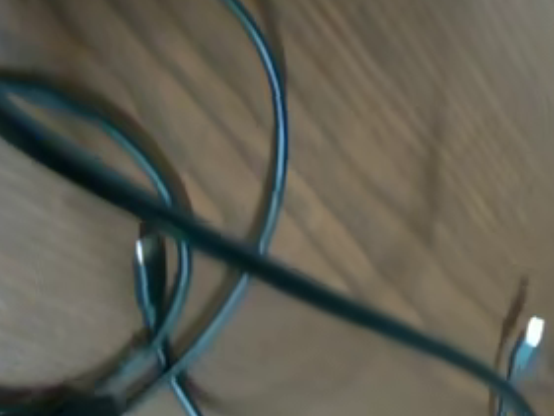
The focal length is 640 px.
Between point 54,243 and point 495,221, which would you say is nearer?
point 54,243

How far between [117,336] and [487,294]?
0.661ft

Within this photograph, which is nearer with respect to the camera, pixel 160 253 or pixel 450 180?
pixel 160 253

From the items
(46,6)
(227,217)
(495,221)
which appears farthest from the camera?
(495,221)

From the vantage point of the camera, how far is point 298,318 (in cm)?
27.7

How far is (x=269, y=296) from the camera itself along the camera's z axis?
265 mm

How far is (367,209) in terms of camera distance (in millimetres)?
277

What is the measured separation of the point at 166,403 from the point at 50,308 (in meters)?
0.062

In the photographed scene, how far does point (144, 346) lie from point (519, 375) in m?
0.255

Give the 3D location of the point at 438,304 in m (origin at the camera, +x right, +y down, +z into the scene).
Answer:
(0.084, 0.050, 0.324)

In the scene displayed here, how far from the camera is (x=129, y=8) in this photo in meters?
0.202

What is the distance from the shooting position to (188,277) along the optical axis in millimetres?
243

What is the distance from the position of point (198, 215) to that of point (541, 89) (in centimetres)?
19.1

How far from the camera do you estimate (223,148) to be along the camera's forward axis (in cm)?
23.3

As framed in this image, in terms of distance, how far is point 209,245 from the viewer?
243 mm

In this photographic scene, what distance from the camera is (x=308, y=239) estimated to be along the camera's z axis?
0.266 meters

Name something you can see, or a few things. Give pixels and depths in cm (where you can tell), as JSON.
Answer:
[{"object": "looped black cables", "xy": [206, 247]}, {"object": "small plug", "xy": [531, 336], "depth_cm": 38.3}]

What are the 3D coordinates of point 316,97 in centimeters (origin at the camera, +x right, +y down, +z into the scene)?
(1.6, -4.2, 24.5)
